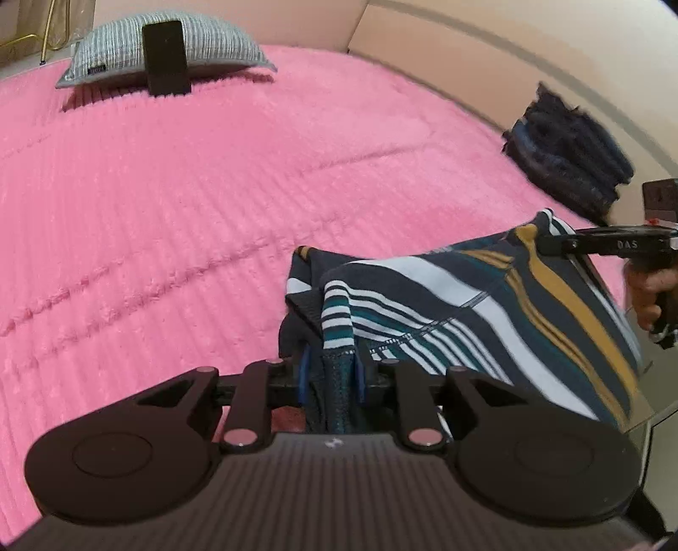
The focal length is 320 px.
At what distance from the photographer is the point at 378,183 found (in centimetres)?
36.9

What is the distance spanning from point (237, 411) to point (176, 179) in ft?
0.916

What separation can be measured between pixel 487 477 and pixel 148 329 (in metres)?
0.197

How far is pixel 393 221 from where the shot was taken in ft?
1.059

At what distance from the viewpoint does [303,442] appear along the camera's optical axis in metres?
0.063

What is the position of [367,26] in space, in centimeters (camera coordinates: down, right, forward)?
(-120.5, 12.3, 113.0)

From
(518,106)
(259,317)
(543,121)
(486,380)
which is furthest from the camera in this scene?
(518,106)

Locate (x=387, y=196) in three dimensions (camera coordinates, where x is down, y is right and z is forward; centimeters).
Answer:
(-10.0, 5.4, 35.5)

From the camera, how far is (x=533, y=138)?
0.653 m

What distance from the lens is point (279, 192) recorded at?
30.0 cm

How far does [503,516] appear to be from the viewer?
39mm

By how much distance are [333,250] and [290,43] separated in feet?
4.176

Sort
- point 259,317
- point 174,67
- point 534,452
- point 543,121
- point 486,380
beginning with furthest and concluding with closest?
point 543,121, point 174,67, point 259,317, point 486,380, point 534,452

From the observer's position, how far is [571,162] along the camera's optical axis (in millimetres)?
589

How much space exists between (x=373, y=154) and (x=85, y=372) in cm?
42.3

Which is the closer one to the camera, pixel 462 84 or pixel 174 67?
pixel 174 67

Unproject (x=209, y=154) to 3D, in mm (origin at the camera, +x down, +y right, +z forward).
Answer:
(-146, -149, 318)

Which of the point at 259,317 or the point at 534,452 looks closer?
the point at 534,452

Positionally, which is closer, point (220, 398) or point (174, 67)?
point (220, 398)

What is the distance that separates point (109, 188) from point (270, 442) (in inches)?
12.03

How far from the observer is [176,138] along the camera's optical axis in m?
0.326

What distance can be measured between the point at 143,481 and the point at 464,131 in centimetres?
88.3

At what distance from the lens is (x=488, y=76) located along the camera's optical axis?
0.918m
